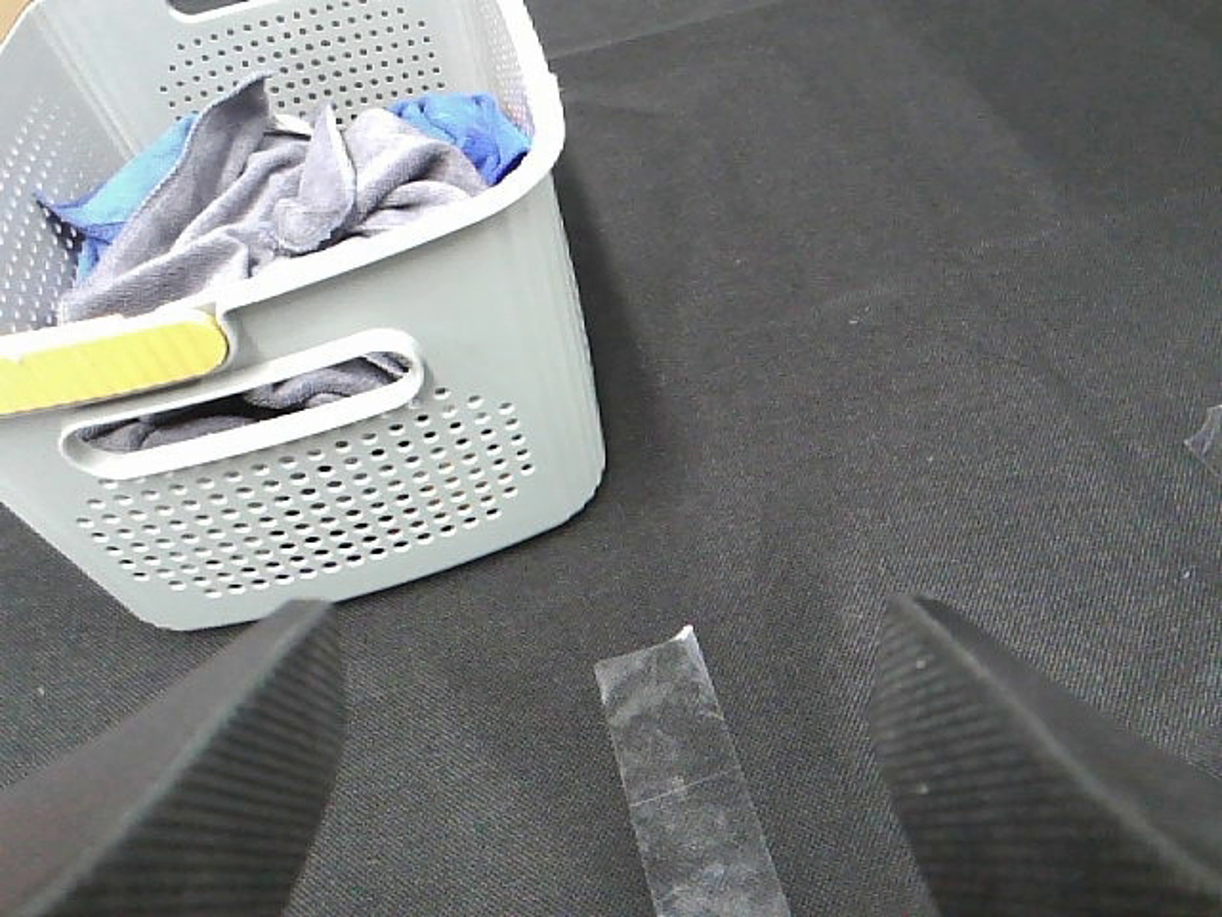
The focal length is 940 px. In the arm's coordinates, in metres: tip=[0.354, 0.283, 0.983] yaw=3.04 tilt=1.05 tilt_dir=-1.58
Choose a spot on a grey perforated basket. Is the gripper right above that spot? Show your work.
Grey perforated basket: at (384, 478)
Spot straight below the gripper: below the image
Error right in the image ≈ -0.106 m
Error up in the image ≈ 0.157 m
Image right, in the arm's axes = (cos(yaw), sin(yaw)) = (cos(3.04), sin(3.04)) = (-0.995, 0.101)
Image up, in the arm's axes = (-sin(yaw), cos(yaw)) = (-0.101, -0.995)
Move = error right × image right + error up × image up = -0.106 × (-0.995, 0.101) + 0.157 × (-0.101, -0.995) = (0.090, -0.167) m
Target = tip + move = (0.354, 0.283) + (0.090, -0.167) = (0.444, 0.116) m
Length of the move = √(0.090² + (-0.167)²) = 0.190 m
Lined up (within 0.02 m)? 0.190 ≥ 0.02, so no
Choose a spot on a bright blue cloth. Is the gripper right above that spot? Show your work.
Bright blue cloth: at (459, 127)
Spot straight below the gripper: below the image
Error right in the image ≈ -0.101 m
Error up in the image ≈ 0.387 m
Image right, in the arm's axes = (cos(yaw), sin(yaw)) = (cos(3.04), sin(3.04)) = (-0.995, 0.101)
Image up, in the arm's axes = (-sin(yaw), cos(yaw)) = (-0.101, -0.995)
Move = error right × image right + error up × image up = -0.101 × (-0.995, 0.101) + 0.387 × (-0.101, -0.995) = (0.061, -0.395) m
Target = tip + move = (0.354, 0.283) + (0.061, -0.395) = (0.415, -0.112) m
Length of the move = √(0.061² + (-0.395)²) = 0.400 m
Lined up (within 0.02 m)? 0.400 ≥ 0.02, so no
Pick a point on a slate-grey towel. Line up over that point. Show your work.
Slate-grey towel: at (228, 201)
Spot straight below the gripper: below the image
Error right in the image ≈ -0.201 m
Error up in the image ≈ 0.313 m
Image right, in the arm's axes = (cos(yaw), sin(yaw)) = (cos(3.04), sin(3.04)) = (-0.995, 0.101)
Image up, in the arm's axes = (-sin(yaw), cos(yaw)) = (-0.101, -0.995)
Move = error right × image right + error up × image up = -0.201 × (-0.995, 0.101) + 0.313 × (-0.101, -0.995) = (0.168, -0.332) m
Target = tip + move = (0.354, 0.283) + (0.168, -0.332) = (0.522, -0.049) m
Length of the move = √(0.168² + (-0.332)²) = 0.372 m
Lined up before the move (within 0.02 m)? 0.372 ≥ 0.02, so no
